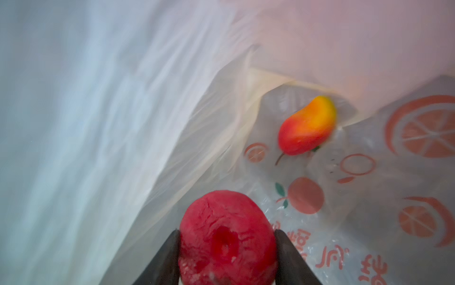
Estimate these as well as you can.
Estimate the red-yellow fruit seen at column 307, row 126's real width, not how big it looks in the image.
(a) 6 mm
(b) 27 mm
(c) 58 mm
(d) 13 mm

(c) 58 mm

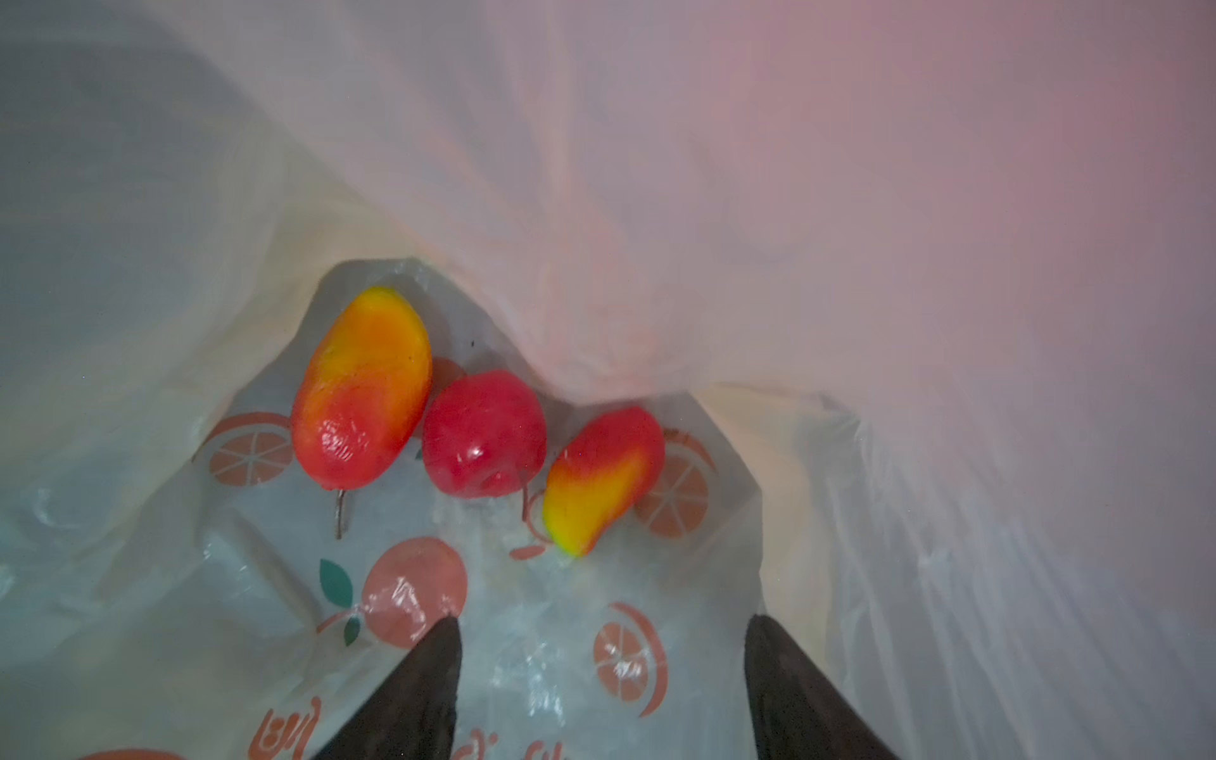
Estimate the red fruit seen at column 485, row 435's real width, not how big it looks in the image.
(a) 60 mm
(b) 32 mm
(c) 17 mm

(a) 60 mm

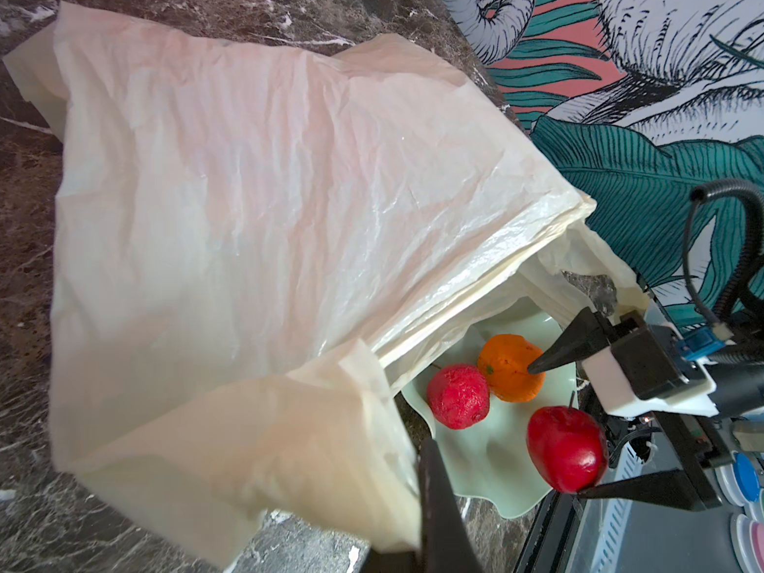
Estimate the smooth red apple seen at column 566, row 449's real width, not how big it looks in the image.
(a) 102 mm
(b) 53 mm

(b) 53 mm

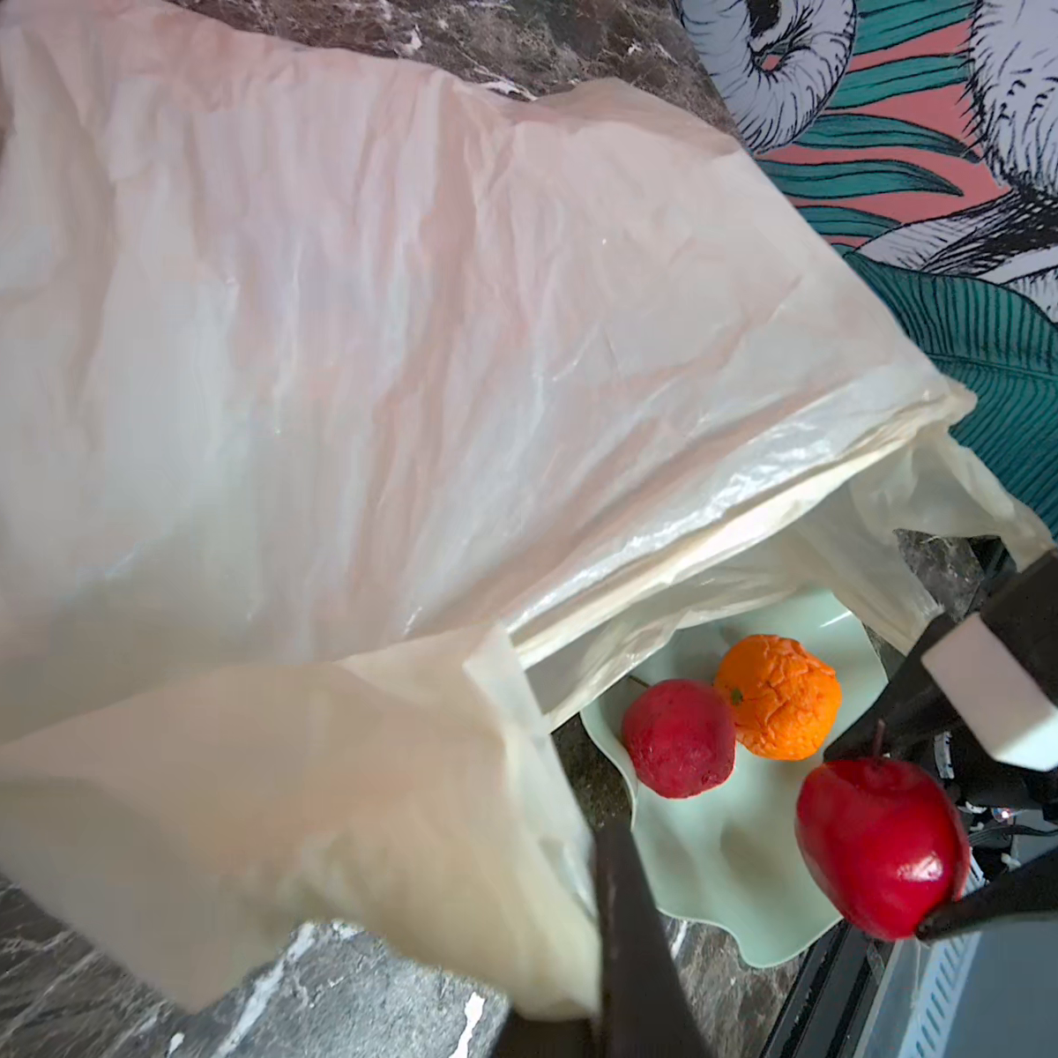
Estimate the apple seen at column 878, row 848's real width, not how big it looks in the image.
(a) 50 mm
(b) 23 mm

(a) 50 mm

